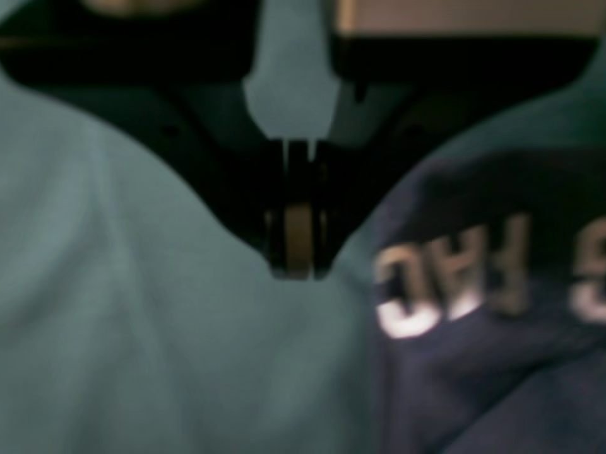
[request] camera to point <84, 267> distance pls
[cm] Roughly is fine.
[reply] 19 centimetres
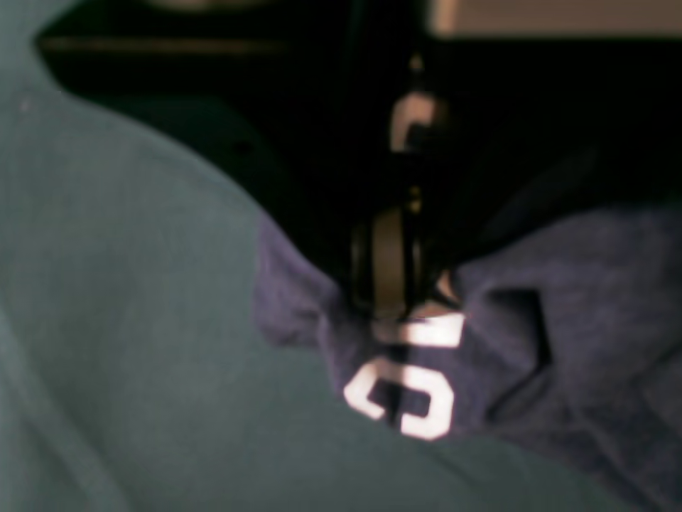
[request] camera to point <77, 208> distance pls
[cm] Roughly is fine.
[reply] 13 centimetres
